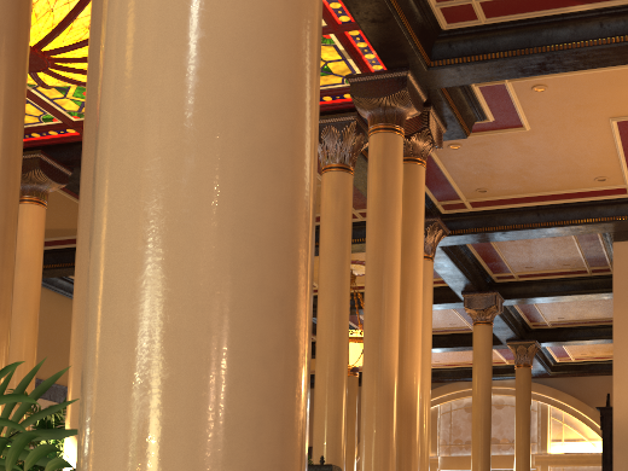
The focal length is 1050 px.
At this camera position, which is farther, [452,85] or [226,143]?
[452,85]

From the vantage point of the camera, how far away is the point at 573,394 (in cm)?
2618

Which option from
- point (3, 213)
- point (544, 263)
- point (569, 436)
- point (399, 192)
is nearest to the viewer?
point (3, 213)

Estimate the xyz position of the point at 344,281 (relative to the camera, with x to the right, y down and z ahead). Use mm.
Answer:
(339, 504, 11531)

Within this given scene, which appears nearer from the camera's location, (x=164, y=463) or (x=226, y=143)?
(x=164, y=463)

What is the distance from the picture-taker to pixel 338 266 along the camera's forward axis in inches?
454

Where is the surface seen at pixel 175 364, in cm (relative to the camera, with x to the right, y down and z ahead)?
(-19, 18, 150)

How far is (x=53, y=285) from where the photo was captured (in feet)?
63.7

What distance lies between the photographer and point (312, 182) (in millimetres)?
1727

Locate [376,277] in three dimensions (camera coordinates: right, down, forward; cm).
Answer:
(61, 41, 1040)

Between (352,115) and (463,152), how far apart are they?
226 cm

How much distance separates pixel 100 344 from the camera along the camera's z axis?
1.57 m

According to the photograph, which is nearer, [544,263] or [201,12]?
[201,12]

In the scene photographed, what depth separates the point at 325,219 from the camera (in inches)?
463

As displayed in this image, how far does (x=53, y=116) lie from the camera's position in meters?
13.0

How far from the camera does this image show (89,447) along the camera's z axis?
1536 millimetres

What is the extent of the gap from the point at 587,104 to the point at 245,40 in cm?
1093

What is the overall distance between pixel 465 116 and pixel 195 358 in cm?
1085

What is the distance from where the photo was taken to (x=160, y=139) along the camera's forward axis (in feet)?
5.30

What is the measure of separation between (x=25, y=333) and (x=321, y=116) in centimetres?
433

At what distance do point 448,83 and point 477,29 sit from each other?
692 millimetres

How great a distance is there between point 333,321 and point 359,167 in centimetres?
262

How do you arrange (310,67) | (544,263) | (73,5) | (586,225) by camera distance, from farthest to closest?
1. (544,263)
2. (586,225)
3. (73,5)
4. (310,67)
